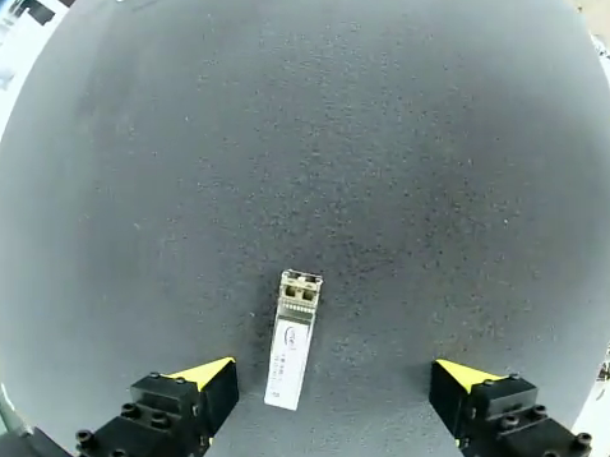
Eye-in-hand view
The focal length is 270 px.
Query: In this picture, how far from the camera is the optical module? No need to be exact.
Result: 93 mm
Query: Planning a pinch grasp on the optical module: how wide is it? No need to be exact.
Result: 13 mm
